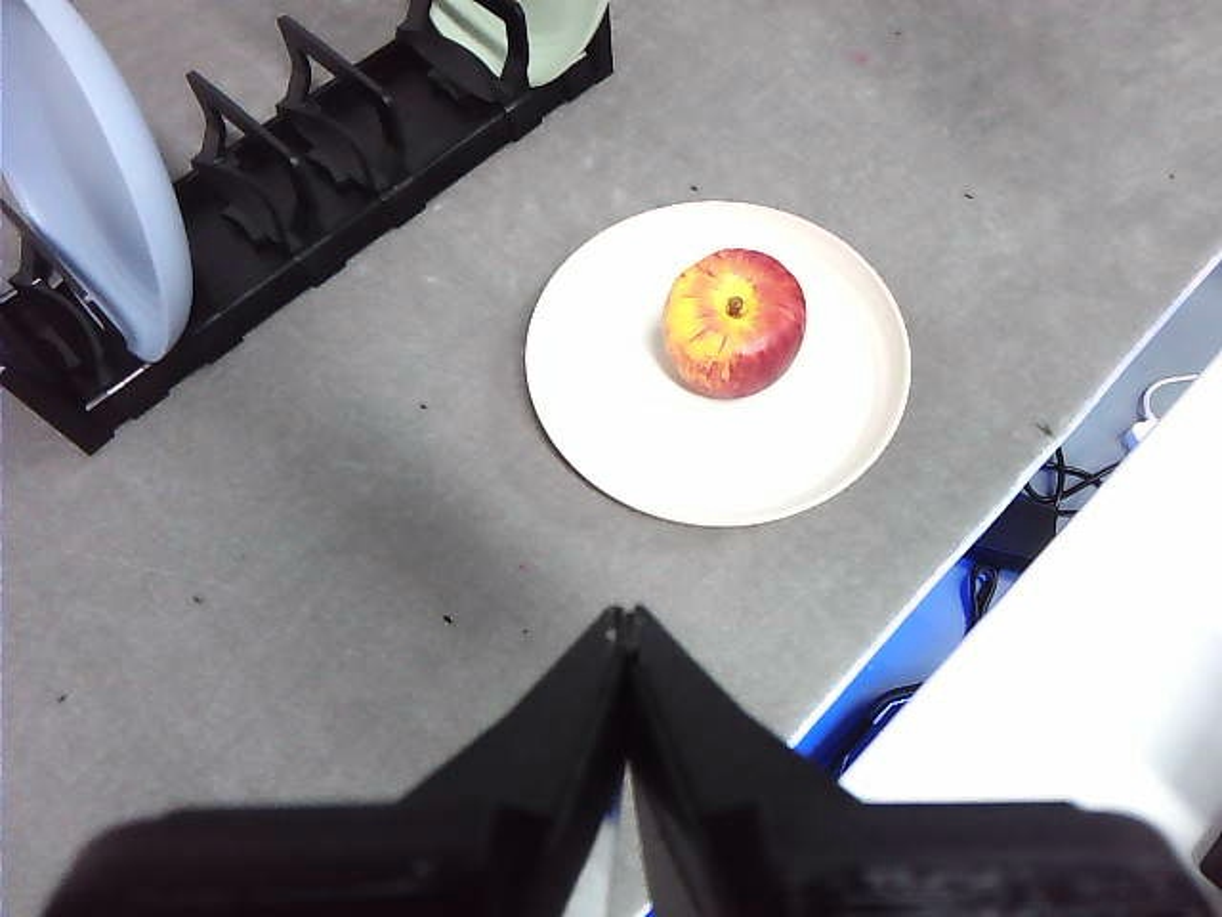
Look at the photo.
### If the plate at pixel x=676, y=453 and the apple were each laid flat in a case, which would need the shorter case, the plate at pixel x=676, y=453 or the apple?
the apple

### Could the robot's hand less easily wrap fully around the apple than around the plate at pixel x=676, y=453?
no

